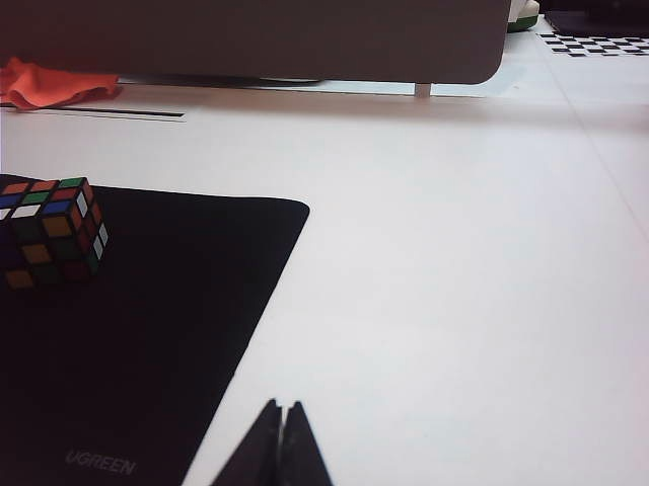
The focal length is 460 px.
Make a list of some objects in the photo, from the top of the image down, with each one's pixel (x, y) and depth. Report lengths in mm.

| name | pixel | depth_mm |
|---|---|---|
| gray desk divider panel | [447, 42] | 629 |
| black and white checkerboard | [571, 46] | 935 |
| orange cloth | [22, 85] | 678 |
| rubik's cube | [52, 232] | 314 |
| black mouse pad | [120, 377] | 266 |

